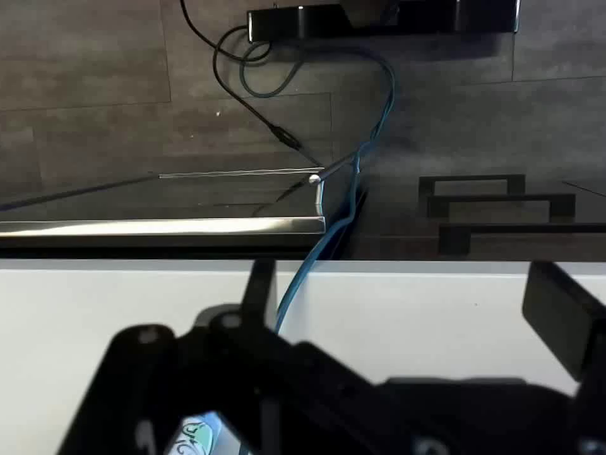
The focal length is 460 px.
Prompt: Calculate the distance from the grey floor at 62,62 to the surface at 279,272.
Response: 136.3 centimeters

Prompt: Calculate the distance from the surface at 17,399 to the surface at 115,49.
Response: 116.3 centimeters

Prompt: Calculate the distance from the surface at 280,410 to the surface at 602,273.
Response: 38.4 centimeters

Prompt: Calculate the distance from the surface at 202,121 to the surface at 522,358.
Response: 119.2 centimeters

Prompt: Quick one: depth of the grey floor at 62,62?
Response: 144.8 centimeters

